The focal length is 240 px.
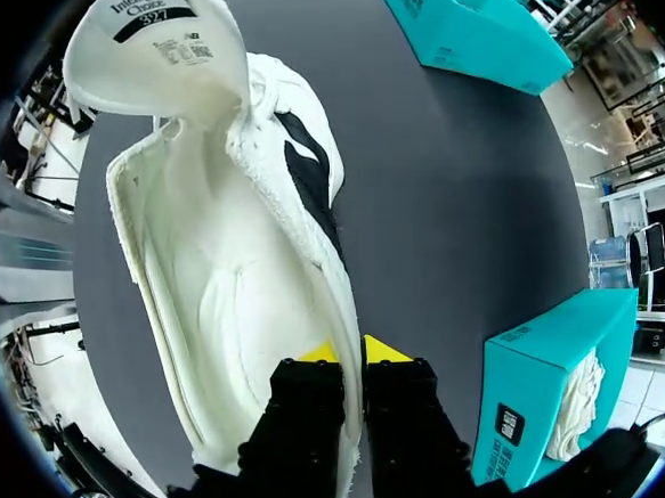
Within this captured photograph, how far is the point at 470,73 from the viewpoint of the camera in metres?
0.279

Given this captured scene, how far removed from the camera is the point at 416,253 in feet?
0.845

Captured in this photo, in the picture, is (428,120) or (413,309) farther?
(428,120)

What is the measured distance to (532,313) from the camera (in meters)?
0.258

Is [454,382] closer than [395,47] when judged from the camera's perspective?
Yes

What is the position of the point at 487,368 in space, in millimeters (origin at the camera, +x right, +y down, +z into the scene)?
(201, 161, 240)

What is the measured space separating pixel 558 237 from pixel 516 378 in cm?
25.8

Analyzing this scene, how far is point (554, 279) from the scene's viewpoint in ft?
0.866

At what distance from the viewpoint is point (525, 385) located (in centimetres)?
16.6

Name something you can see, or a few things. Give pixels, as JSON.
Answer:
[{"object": "tongue", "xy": [161, 37]}]

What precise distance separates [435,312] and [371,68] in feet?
1.139

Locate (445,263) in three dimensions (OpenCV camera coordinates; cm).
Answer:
(13.1, 1.8, 25.8)

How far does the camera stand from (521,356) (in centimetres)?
18.0

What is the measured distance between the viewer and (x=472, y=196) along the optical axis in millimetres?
266

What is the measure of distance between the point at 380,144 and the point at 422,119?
79 mm

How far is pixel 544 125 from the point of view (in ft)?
0.948

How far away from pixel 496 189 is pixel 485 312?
170 mm
